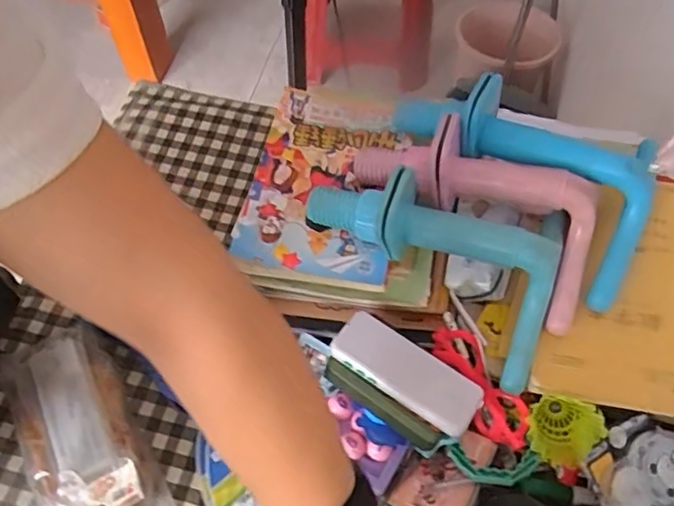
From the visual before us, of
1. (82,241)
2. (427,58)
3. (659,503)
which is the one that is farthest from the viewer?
(427,58)

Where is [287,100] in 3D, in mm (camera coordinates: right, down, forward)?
(-52, -161, 632)

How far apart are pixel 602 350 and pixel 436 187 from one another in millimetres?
199

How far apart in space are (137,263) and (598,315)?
0.41 metres

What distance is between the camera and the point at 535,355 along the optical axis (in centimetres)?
50.9

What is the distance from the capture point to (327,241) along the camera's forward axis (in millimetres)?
551

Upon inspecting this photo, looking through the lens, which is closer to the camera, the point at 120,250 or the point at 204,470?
the point at 120,250

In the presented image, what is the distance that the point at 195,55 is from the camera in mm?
1973

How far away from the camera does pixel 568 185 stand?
1.653ft

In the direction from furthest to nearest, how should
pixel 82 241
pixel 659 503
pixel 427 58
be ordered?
pixel 427 58 → pixel 659 503 → pixel 82 241

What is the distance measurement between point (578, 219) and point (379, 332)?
19.6 cm

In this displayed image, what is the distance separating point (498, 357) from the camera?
1.749 ft

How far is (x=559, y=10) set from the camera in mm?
1717

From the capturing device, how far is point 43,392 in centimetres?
53.6

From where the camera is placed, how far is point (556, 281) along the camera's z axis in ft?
1.66

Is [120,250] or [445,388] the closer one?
[120,250]

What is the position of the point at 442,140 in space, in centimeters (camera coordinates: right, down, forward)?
(9.2, -9.8, 51.9)

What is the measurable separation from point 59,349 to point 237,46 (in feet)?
5.04

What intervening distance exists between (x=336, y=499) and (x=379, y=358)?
20.6 centimetres

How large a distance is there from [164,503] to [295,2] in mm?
842

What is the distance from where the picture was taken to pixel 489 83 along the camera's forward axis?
0.54 m

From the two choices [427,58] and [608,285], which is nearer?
[608,285]

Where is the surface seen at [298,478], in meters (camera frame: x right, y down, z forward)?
(-0.019, 0.112, 0.296)
